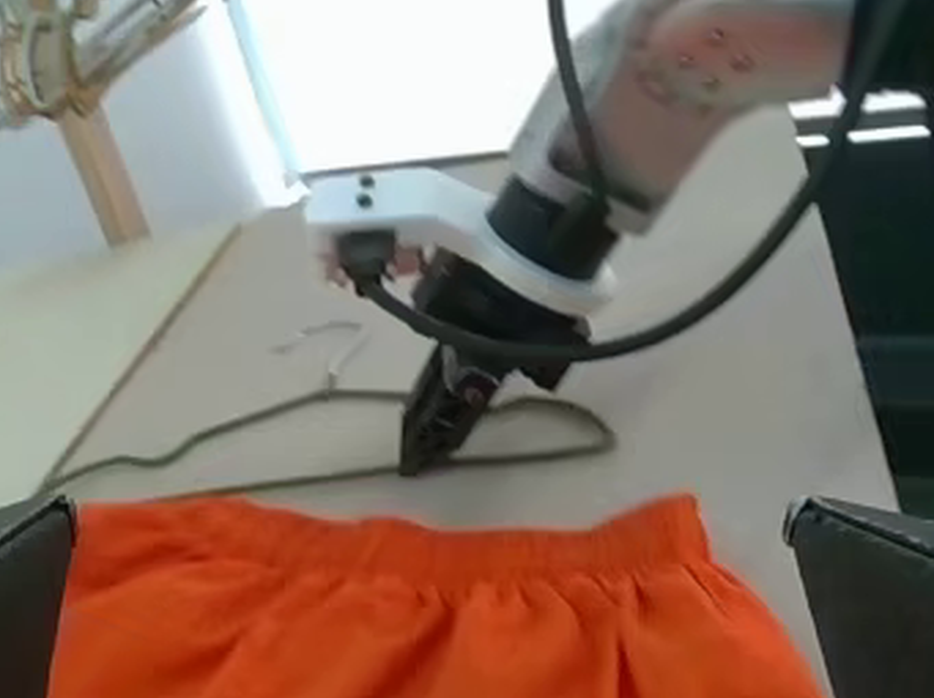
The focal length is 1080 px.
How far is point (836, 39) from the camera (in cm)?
31.9
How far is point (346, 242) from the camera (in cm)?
40.3
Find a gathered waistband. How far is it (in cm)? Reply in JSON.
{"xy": [661, 532], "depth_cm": 35.7}
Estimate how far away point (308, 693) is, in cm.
35.7
